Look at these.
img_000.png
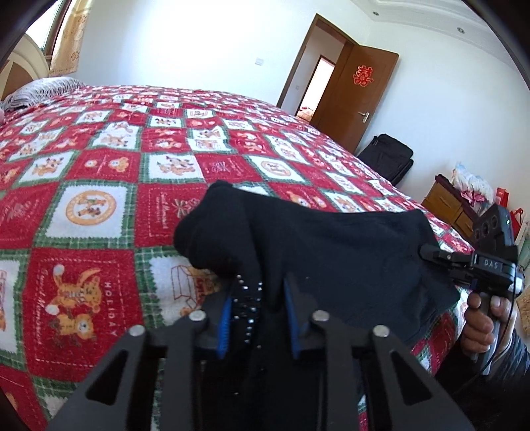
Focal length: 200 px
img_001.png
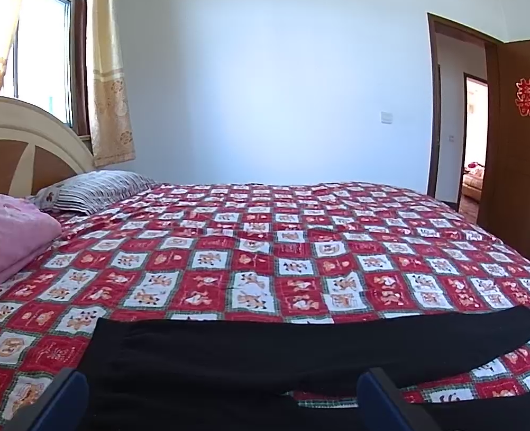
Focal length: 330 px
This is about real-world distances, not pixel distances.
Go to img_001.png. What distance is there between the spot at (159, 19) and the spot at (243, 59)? The distance from the spot at (159, 19) to the spot at (243, 59) is 75.5 centimetres.
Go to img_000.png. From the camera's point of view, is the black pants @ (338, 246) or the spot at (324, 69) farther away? Out of the spot at (324, 69) and the black pants @ (338, 246), the one further from the camera is the spot at (324, 69).
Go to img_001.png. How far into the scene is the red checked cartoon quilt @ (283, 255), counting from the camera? The distance from the camera to the red checked cartoon quilt @ (283, 255) is 77.0 centimetres.
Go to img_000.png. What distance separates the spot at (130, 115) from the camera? Relative to the camera, the spot at (130, 115) sits at a depth of 35.0 centimetres.
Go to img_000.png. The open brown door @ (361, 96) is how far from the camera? Along the camera's viewing axis, the open brown door @ (361, 96) is 197.6 centimetres out.
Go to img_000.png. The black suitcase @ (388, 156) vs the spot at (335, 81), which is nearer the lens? In the comparison between the black suitcase @ (388, 156) and the spot at (335, 81), the closer to the camera is the black suitcase @ (388, 156).
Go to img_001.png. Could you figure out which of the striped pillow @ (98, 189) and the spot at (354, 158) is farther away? Between the striped pillow @ (98, 189) and the spot at (354, 158), the one lying at greater depth is the spot at (354, 158).
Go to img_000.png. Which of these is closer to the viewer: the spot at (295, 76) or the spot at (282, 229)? Between the spot at (295, 76) and the spot at (282, 229), the lens is nearest to the spot at (282, 229).
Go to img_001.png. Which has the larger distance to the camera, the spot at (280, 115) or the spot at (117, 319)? Ranking the spot at (280, 115) and the spot at (117, 319) by depth, the farther comes out as the spot at (280, 115).
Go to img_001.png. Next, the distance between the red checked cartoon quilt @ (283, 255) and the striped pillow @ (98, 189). Measured in 3D, the distance from the red checked cartoon quilt @ (283, 255) to the striped pillow @ (98, 189) is 89.7 centimetres.
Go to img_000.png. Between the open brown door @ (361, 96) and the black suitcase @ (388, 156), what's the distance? A string stretched from the open brown door @ (361, 96) to the black suitcase @ (388, 156) would measure 90.4 centimetres.
